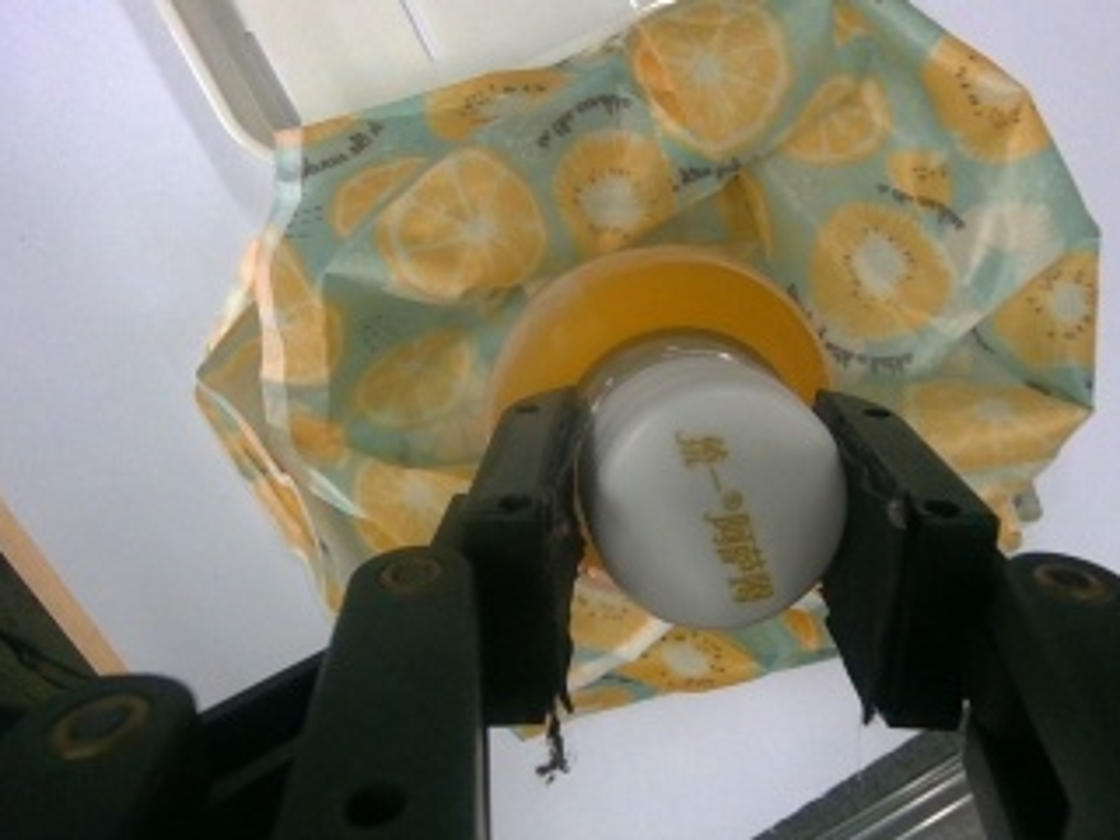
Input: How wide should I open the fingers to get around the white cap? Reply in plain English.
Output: The white cap is approximately 3.2 cm in width.
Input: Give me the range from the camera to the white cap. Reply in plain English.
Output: The white cap lies at roughly 8.9 cm from the camera.
